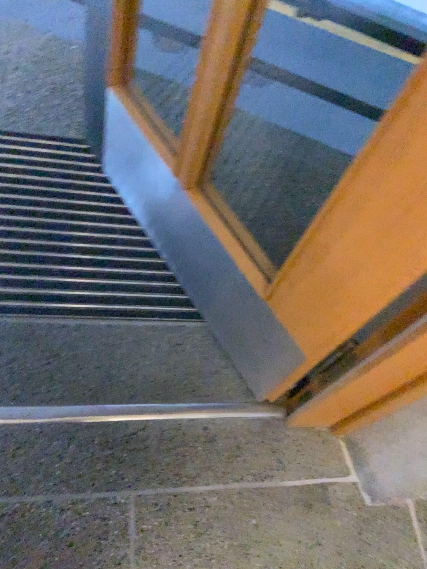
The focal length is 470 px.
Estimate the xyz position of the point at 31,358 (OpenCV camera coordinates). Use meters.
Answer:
(-0.44, 0.19, 1.15)

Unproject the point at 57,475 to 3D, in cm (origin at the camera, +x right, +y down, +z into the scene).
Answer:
(-34, 43, 104)

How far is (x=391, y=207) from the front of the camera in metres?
0.66

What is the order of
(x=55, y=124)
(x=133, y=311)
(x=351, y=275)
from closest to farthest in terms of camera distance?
(x=351, y=275), (x=133, y=311), (x=55, y=124)

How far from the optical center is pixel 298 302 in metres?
0.91

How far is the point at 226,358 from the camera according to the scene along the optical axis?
125 centimetres

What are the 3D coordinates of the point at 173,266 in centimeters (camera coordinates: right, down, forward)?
(-11, -3, 131)

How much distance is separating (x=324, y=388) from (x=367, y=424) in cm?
20

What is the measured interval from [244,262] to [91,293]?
470mm

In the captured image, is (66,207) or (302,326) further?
(66,207)

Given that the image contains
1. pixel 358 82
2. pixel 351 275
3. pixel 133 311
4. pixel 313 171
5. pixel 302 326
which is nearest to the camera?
pixel 351 275

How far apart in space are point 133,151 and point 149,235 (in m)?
0.24

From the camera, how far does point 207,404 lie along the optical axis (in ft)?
3.91

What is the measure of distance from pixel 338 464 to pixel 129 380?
1.85 feet

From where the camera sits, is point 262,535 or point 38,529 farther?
point 262,535

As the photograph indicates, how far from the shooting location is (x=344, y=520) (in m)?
1.12

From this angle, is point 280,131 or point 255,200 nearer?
point 255,200

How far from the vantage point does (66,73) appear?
65.7 inches

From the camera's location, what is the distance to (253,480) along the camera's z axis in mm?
1122

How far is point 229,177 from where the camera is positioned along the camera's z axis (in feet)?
5.32

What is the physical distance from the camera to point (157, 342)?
4.07 feet

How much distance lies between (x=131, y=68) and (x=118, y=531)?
1114 mm

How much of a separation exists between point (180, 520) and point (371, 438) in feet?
1.57
